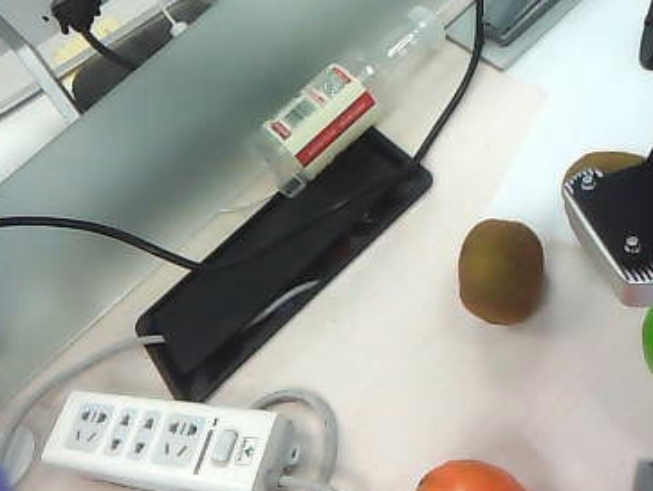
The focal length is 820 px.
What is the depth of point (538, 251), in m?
0.553
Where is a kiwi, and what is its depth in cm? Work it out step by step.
Pixel: (500, 255)
Endpoints: (500, 221), (500, 324)
Size in the image = 324 − 221 = 103 px
Physical size ≈ 6.8 cm
Distance = focal length × physical size / size in the image = 820 × 6.8 / 103 = 54.1 cm
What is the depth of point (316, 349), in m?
0.614
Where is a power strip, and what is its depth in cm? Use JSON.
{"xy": [159, 444], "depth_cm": 56.9}
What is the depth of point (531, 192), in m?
0.624
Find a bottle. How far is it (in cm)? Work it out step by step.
Pixel: (352, 89)
Endpoints: (270, 166), (435, 17)
Size in the image = √((435 − 270)² + (166 − 17)²) = 222 px
Physical size ≈ 19.5 cm
Distance = focal length × physical size / size in the image = 820 × 19.5 / 222 = 72.0 cm
